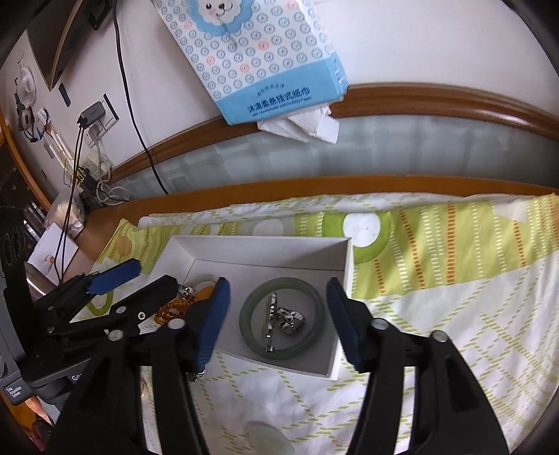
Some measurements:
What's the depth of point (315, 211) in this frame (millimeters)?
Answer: 216
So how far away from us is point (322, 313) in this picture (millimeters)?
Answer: 151
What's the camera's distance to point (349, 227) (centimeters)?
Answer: 18.7
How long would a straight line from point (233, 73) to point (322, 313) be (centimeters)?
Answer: 25.4
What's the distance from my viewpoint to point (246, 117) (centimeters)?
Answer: 23.7
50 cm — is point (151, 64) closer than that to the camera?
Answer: yes
